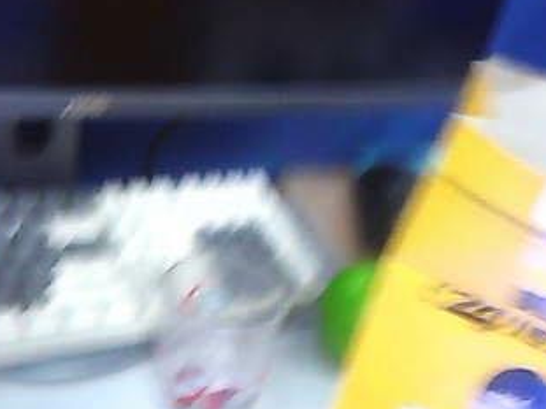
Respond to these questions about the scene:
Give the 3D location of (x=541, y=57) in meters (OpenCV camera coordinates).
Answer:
(0.279, -0.153, 0.831)

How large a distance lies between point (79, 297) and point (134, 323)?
0.040 metres

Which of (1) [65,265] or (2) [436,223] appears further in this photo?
(1) [65,265]

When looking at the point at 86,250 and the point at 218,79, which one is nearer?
the point at 218,79

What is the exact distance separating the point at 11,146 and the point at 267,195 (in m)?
0.201

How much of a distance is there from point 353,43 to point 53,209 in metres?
0.244

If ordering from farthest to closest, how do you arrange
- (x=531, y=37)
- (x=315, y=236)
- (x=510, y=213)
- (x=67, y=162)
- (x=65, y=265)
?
(x=531, y=37) → (x=315, y=236) → (x=67, y=162) → (x=65, y=265) → (x=510, y=213)

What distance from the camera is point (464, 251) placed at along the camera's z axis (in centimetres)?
32.8

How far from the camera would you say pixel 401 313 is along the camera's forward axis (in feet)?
1.148

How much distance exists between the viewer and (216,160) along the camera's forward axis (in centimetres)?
72.3

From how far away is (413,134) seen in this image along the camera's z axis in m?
0.816

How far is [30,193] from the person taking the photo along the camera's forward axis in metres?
0.602

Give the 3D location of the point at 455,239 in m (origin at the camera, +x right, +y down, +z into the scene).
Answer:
(0.076, 0.014, 0.328)

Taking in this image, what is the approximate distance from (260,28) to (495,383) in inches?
10.68

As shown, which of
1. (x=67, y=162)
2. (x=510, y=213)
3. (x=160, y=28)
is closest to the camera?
(x=510, y=213)

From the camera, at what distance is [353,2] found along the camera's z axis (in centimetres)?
52.8

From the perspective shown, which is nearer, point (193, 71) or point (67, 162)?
point (193, 71)

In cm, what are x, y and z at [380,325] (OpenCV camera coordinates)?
(4.9, 5.5, 35.7)

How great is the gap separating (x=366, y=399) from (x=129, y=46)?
24.5cm

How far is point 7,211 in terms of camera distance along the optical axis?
0.580 m

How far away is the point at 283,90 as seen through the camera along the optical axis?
544mm

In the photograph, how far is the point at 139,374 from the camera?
1.782 feet

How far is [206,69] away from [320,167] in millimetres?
295
